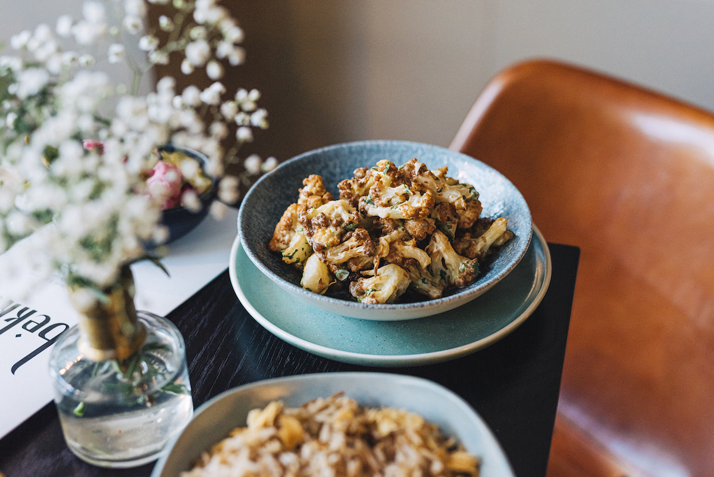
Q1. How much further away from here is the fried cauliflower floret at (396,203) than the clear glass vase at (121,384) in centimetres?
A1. 10.2 centimeters

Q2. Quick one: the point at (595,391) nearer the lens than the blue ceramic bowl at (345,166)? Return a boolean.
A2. false

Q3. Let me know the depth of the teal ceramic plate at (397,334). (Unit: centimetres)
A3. 52.9 centimeters

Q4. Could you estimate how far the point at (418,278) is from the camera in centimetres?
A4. 54.1 centimeters

